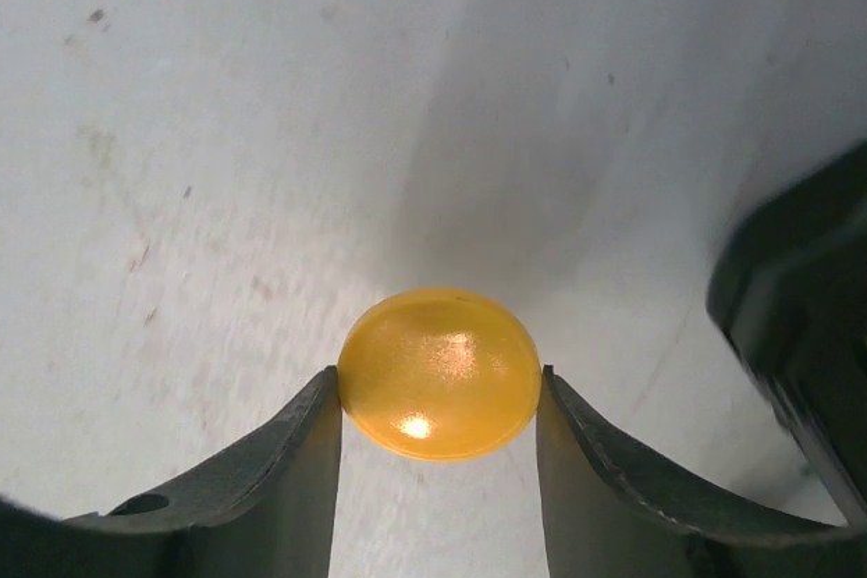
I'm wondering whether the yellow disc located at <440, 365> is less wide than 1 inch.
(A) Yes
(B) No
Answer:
B
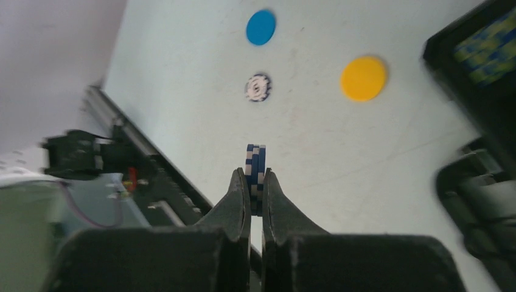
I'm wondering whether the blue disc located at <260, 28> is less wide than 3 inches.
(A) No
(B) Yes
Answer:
B
